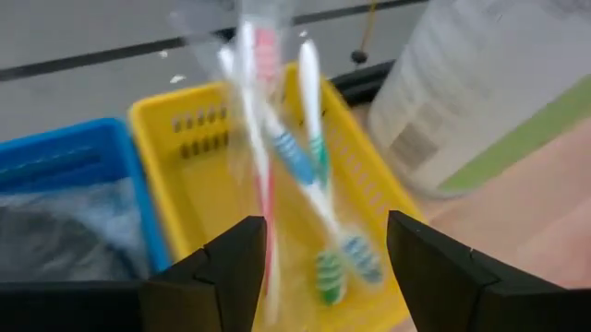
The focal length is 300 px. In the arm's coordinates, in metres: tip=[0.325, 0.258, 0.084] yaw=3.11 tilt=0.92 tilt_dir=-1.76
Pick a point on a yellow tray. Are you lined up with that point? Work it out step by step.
Yellow tray: at (176, 130)
Where the gripper would land, going straight down: (287, 272)
Error right in the image ≈ -0.073 m
Error up in the image ≈ 0.072 m
Image right, in the arm's axes = (cos(yaw), sin(yaw)) = (cos(3.11), sin(3.11)) = (-1.000, 0.032)
Image up, in the arm's axes = (-sin(yaw), cos(yaw)) = (-0.032, -1.000)
Move = error right × image right + error up × image up = -0.073 × (-1.000, 0.032) + 0.072 × (-0.032, -1.000) = (0.071, -0.074) m
New position = tip + move = (0.325, 0.258) + (0.071, -0.074) = (0.396, 0.184) m
Distance to move = √(0.071² + (-0.074)²) = 0.103 m
Lined up (within 0.02 m)? 0.103 ≥ 0.02, so no
